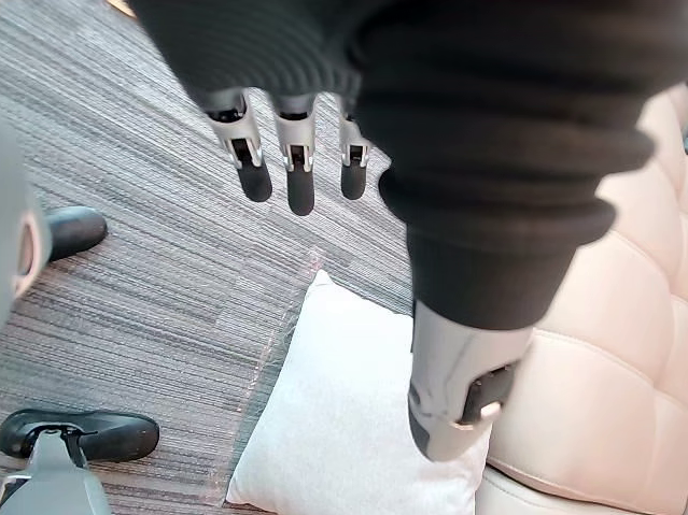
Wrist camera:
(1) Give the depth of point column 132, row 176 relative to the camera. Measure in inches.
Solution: 21.8 inches
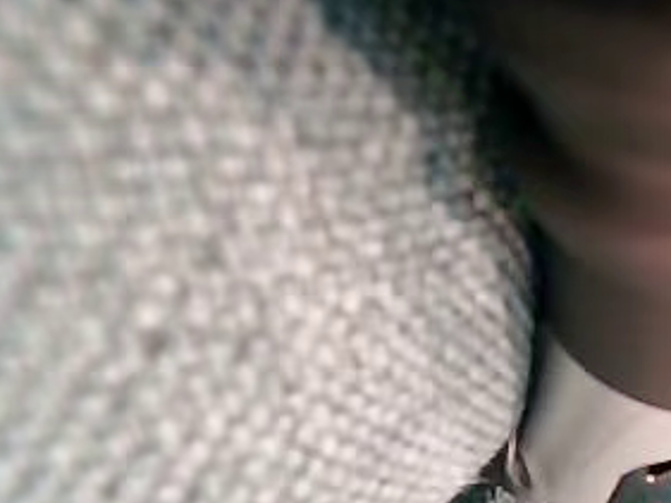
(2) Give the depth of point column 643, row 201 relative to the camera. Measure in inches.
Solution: 2.3 inches
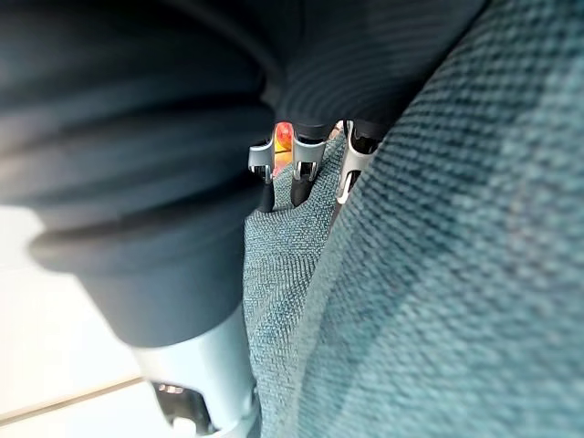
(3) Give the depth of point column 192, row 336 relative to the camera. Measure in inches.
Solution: 2.7 inches
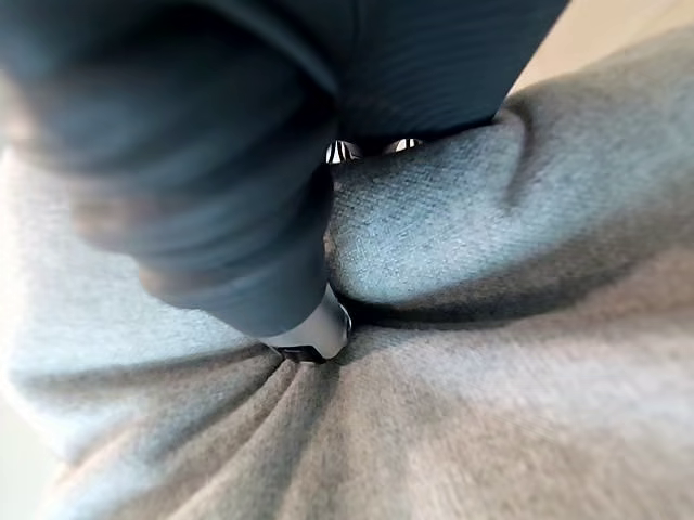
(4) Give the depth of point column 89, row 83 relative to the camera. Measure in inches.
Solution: 1.4 inches
